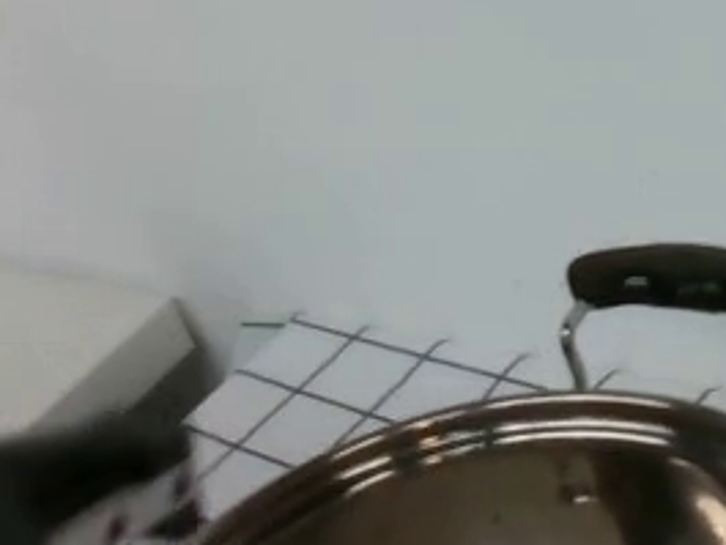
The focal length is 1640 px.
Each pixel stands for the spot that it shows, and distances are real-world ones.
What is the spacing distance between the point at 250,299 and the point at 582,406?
386mm

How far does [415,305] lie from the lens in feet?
2.465

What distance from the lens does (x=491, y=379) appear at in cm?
67.9

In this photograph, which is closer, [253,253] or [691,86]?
[691,86]

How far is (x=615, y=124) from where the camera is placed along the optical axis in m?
0.606

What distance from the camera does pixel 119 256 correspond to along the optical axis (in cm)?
87.0

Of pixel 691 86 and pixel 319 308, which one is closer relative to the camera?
pixel 691 86

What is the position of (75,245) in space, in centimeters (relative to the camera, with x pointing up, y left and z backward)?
(1.5, 15.1, -88.7)

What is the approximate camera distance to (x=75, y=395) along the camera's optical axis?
30.83 inches

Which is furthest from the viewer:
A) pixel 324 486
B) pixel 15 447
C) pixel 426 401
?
pixel 426 401

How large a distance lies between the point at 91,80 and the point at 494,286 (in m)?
0.218

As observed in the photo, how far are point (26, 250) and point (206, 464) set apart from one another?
261 mm

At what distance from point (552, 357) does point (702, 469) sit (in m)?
0.233

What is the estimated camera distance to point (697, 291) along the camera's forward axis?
18.10 inches

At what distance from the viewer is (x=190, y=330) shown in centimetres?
84.5

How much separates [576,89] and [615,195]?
51 millimetres

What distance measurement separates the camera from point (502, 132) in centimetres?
64.5

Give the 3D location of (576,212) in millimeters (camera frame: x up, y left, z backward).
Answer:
(24, -85, -651)

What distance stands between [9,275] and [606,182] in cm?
37.4

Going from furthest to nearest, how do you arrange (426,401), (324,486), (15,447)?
(426,401)
(324,486)
(15,447)

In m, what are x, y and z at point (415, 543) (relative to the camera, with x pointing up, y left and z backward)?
(-0.077, -0.015, -0.476)

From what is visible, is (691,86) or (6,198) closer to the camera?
(691,86)

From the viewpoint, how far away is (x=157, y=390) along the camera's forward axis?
32.24 inches
